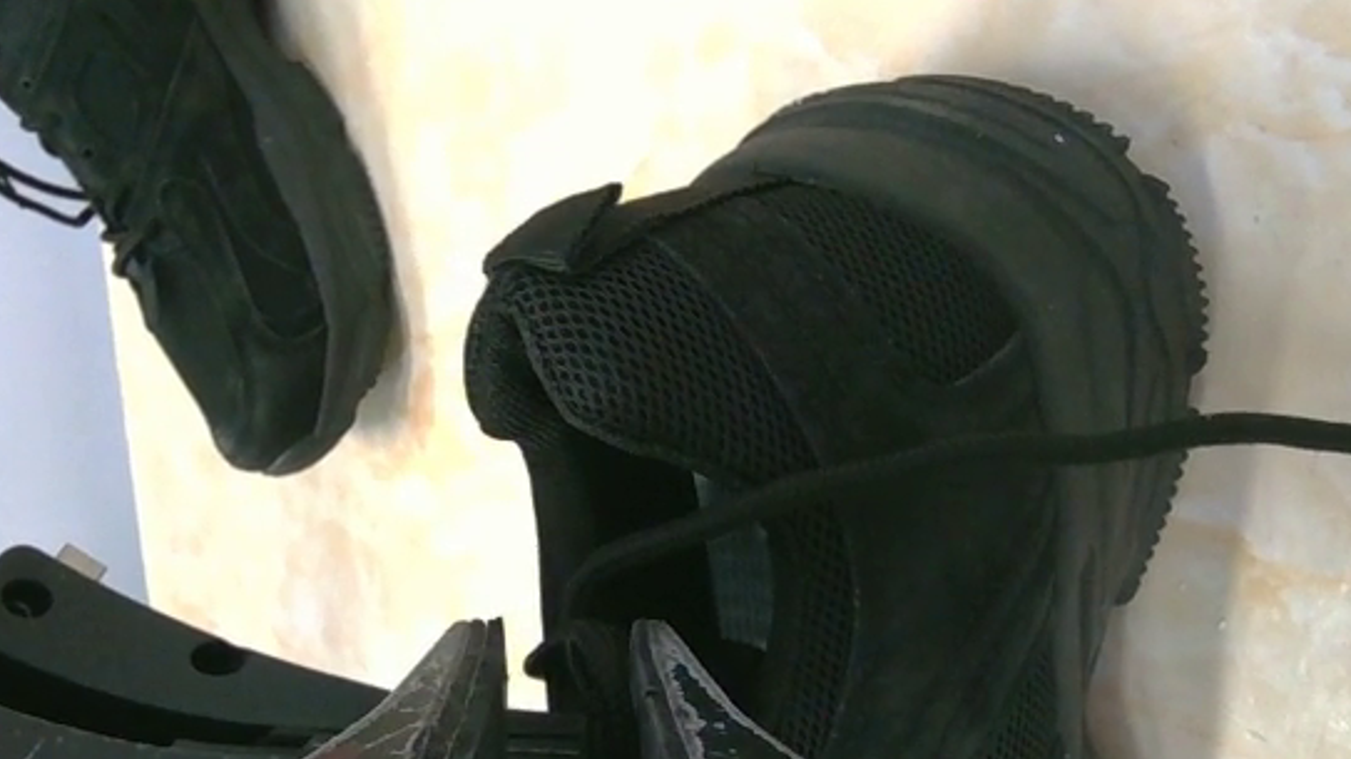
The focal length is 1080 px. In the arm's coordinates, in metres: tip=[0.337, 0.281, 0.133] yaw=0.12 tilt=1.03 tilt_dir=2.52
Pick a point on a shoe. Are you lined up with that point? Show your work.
Shoe: at (118, 46)
Going straight down, the gripper lands at: (1015, 500)
Offset right in the picture ≈ -0.289 m
Offset up in the picture ≈ 0.110 m
Picture right, in the arm's axes = (cos(yaw), sin(yaw)) = (cos(0.12), sin(0.12)) = (0.993, 0.120)
Picture up, in the arm's axes = (-sin(yaw), cos(yaw)) = (-0.120, 0.993)
Move = offset right · picture right + offset up · picture up = -0.289 · (0.993, 0.120) + 0.110 · (-0.120, 0.993) = (-0.300, 0.075) m
New position = tip + move = (0.337, 0.281) + (-0.300, 0.075) = (0.037, 0.356) m
Length of the move = √((-0.300)² + 0.075²) = 0.309 m
Lined up (within 0.02 m)? 0.309 ≥ 0.02, so no
